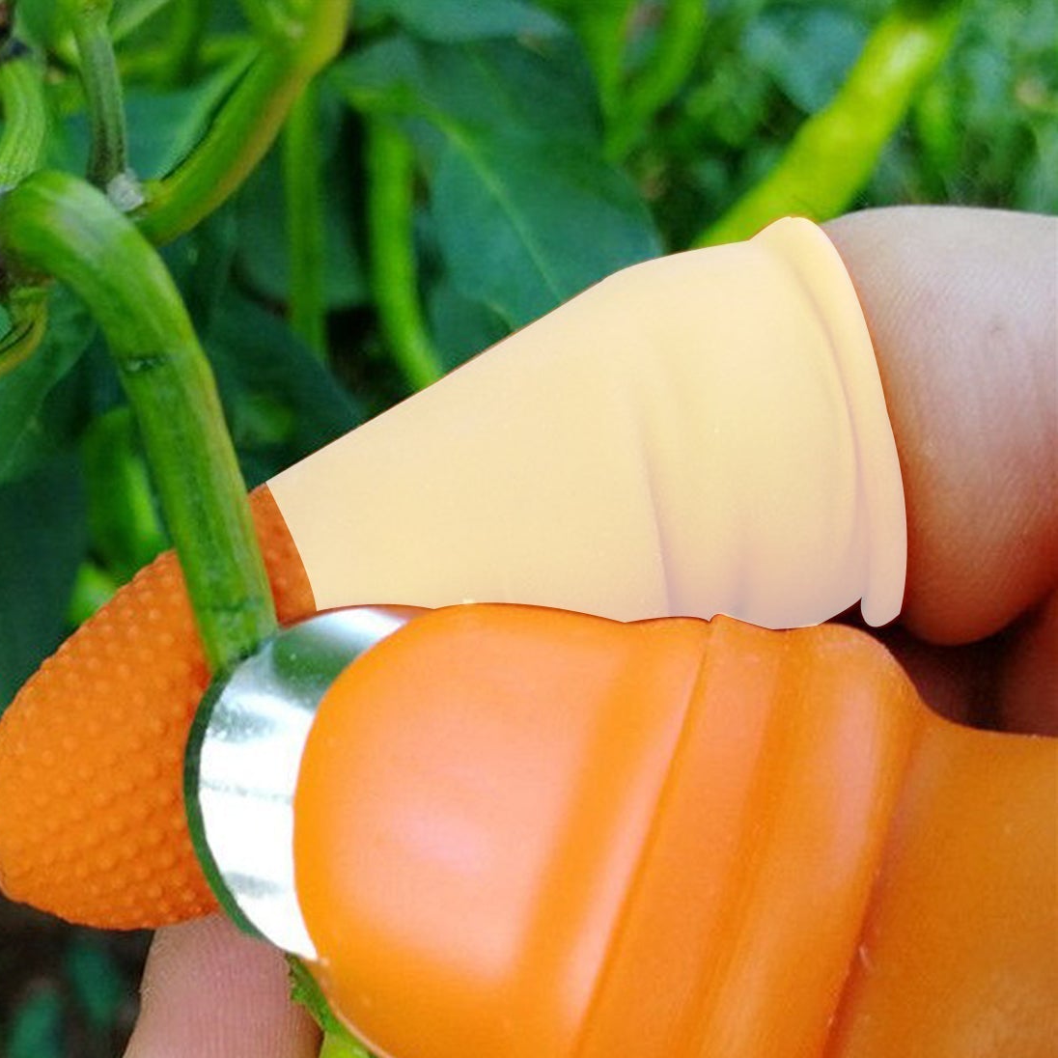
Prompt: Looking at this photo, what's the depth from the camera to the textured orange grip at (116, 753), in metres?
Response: The depth is 0.133 m.

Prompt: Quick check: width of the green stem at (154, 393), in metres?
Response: 0.005 m

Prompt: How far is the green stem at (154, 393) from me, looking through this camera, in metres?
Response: Approximately 0.120 m.

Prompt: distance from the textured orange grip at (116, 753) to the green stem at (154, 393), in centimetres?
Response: About 2.3 cm, straight-line.

